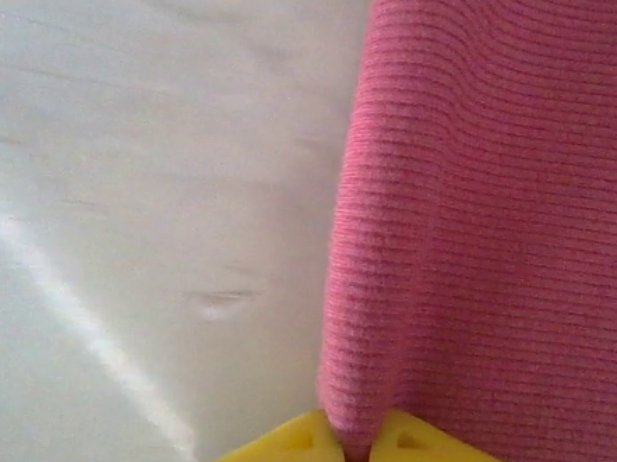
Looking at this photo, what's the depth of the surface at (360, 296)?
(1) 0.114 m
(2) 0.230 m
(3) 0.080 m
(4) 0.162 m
3
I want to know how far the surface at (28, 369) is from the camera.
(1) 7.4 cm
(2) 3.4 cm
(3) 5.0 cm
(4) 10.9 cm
4
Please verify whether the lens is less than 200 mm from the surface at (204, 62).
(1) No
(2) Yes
2
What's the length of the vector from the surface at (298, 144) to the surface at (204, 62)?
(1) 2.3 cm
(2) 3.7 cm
1
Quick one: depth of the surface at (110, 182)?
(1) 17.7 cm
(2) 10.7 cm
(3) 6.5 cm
2
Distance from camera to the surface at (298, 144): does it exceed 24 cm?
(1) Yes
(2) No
2
